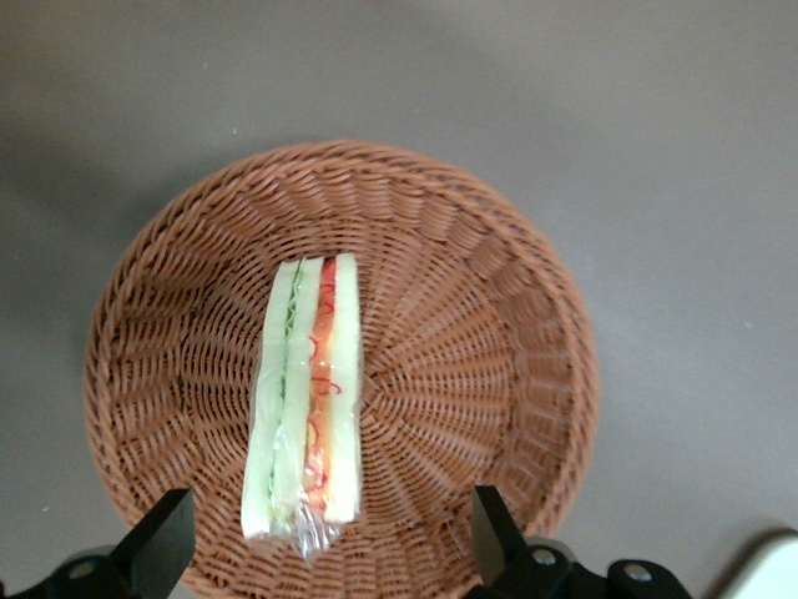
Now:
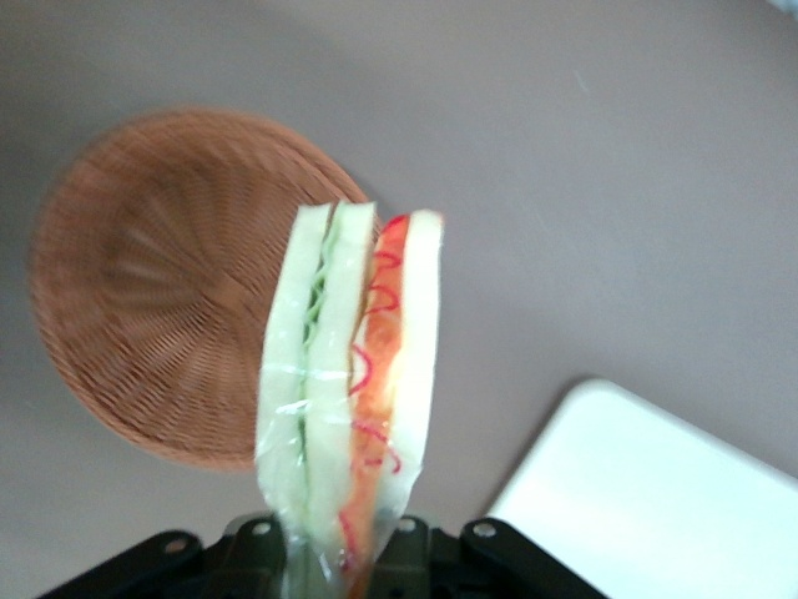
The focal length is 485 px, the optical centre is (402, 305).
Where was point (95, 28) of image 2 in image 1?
[228, 36]
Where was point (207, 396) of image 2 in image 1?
hidden
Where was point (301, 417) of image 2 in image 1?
moved
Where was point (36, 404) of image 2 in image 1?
[54, 512]
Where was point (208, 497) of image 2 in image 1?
out of view
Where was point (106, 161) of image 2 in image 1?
[227, 202]
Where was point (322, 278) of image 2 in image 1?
moved
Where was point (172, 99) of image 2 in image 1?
[309, 131]
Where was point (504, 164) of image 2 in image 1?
[712, 254]
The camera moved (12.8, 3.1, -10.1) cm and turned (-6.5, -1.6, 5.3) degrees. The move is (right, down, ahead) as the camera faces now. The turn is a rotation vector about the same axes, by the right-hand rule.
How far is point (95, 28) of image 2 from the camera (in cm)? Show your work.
Match in image 1: (228, 36)
Lens distortion: small
Without the rotation = (228, 36) rotated by (6.5, 1.6, -5.3) degrees = (203, -19)
Parallax in x = 203 − 95 = 108 px
Pixels from centre = 203 − 402 = -199 px
Depth = (focal length × move right − pixels from centre × move ahead) / parallax = (485 × 12.8 − (-199) × (-10.1)) / 108 = (6208 − 2009.9) / 108 = 4198.1 / 108 = 38.9 cm
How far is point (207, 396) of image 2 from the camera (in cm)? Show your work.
Match in image 1: hidden, so can't triangulate
Depth by eye ≈ 44.5 cm
